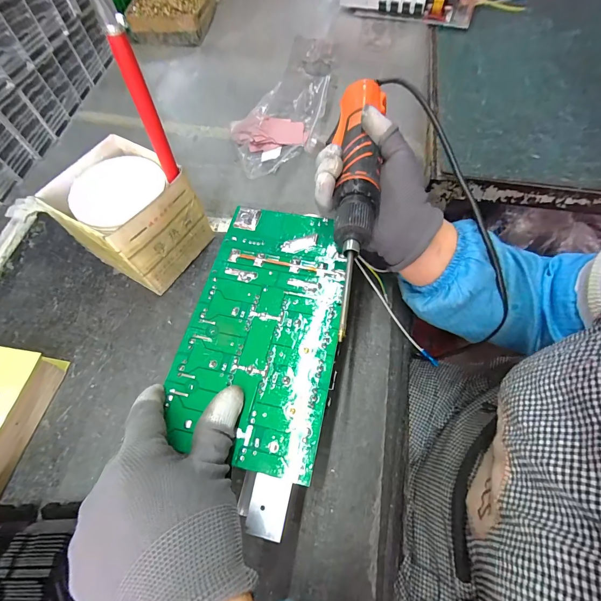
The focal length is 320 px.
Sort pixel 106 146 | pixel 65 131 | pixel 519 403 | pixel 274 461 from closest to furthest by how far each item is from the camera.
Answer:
1. pixel 274 461
2. pixel 519 403
3. pixel 106 146
4. pixel 65 131

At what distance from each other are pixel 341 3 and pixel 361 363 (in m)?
0.89

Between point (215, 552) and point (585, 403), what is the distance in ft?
0.77

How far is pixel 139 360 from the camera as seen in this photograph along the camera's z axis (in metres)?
0.35

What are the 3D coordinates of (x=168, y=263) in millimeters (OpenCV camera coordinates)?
(-152, -43, 373)

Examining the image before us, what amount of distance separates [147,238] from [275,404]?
214 millimetres

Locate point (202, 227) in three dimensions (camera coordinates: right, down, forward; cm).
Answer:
(-12.0, -8.9, 39.8)

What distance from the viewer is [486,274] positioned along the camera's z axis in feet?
0.99

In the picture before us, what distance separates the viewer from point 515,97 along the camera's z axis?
21.74 inches

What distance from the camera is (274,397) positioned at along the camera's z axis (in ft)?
0.80

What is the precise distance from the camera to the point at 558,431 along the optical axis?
214 mm

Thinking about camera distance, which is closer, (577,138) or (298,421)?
(298,421)

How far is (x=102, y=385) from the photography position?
345mm

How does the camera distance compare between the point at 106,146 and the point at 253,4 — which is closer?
the point at 106,146

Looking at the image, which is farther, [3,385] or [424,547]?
[424,547]

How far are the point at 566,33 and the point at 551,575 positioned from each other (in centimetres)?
94.1

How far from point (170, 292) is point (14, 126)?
1.242 feet

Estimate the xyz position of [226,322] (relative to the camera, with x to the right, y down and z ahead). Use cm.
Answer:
(-6.2, 1.9, 27.3)

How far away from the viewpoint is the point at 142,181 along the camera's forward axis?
0.34 metres

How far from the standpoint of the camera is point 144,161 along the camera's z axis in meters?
0.35

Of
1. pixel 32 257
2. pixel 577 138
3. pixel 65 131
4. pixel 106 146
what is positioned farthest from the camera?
pixel 65 131

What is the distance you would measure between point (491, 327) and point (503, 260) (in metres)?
0.07

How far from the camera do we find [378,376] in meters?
0.33
